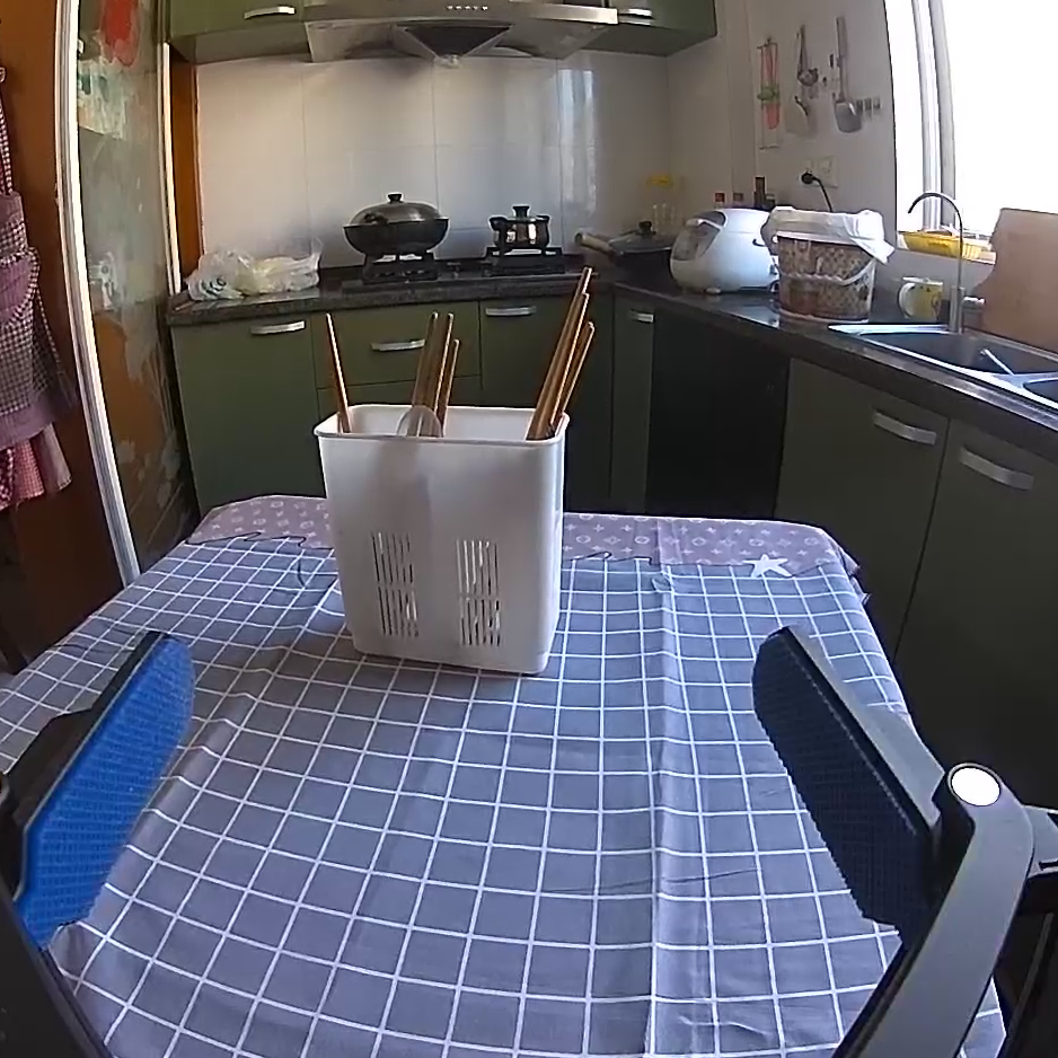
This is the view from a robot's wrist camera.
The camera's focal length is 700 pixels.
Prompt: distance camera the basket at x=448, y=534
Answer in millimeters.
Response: 401

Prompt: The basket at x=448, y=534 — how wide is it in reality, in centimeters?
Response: 14.1

